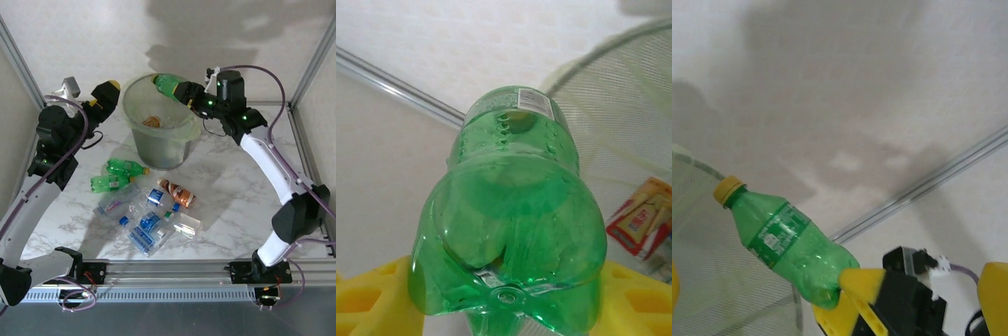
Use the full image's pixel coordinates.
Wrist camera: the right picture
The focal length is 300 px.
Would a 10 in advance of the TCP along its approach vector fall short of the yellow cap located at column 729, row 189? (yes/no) no
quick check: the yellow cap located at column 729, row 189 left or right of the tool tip left
